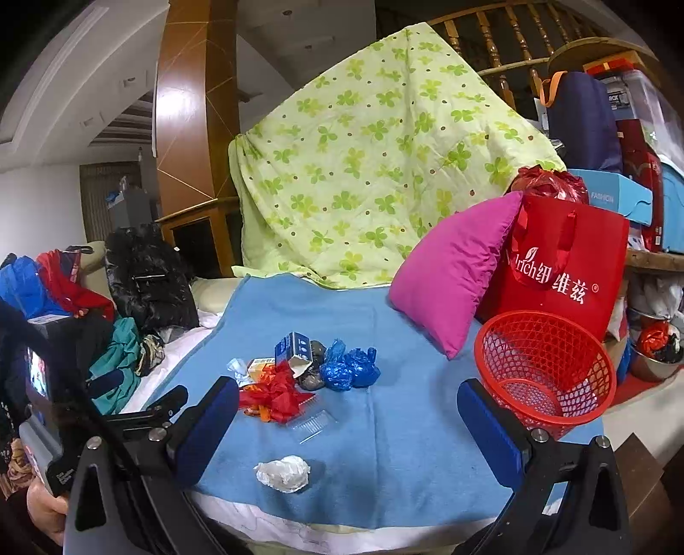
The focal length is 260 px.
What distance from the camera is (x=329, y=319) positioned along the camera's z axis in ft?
2.49

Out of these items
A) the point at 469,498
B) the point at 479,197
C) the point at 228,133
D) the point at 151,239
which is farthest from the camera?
the point at 228,133

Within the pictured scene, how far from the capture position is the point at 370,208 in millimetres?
1160

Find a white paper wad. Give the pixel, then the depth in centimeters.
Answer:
[283, 472], 28.9 centimeters

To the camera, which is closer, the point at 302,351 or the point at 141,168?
the point at 302,351

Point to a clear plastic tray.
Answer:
[314, 425]

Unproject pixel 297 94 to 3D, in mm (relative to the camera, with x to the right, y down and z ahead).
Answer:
(-254, -1074, 1035)

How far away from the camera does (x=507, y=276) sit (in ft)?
1.68

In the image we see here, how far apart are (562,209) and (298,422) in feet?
2.02

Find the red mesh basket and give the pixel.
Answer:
(545, 374)

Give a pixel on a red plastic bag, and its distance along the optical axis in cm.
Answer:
(278,395), 38.5 cm

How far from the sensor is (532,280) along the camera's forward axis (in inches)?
17.06

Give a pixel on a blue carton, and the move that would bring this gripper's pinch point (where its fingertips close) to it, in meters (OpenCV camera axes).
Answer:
(293, 348), offset (-0.102, 0.055, 0.363)

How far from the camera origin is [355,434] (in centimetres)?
37.9

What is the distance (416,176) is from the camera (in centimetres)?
95.0

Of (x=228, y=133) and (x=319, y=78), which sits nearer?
(x=319, y=78)

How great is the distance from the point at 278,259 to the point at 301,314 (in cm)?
54.7

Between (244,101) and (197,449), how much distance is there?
464.7cm

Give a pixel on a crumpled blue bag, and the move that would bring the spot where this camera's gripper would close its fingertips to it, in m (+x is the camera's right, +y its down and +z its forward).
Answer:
(349,369), offset (0.004, 0.086, 0.329)

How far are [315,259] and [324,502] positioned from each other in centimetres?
95.6

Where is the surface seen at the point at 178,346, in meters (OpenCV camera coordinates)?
(-0.545, 0.148, 0.723)

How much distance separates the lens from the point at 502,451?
2.71 inches

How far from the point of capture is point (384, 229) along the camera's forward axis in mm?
1136
